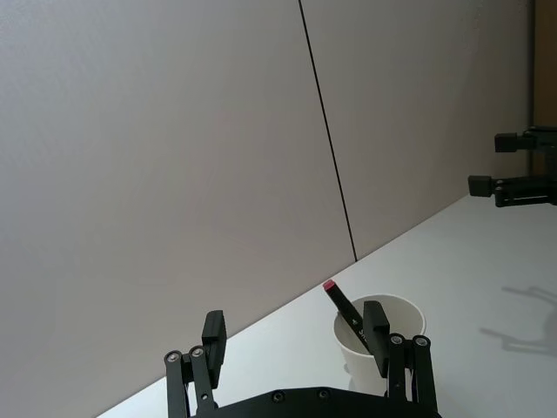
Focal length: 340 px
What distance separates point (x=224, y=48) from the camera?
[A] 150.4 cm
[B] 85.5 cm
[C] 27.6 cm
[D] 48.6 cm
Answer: [D] 48.6 cm
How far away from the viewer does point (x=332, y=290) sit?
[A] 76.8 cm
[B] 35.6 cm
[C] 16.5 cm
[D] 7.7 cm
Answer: [B] 35.6 cm
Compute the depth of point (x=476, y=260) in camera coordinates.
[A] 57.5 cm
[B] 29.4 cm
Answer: [A] 57.5 cm
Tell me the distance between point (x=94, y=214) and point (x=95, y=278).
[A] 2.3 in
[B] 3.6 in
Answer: [B] 3.6 in
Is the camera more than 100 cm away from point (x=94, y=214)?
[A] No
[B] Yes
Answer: [A] No
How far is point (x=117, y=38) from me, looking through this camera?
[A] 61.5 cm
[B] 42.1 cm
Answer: [B] 42.1 cm
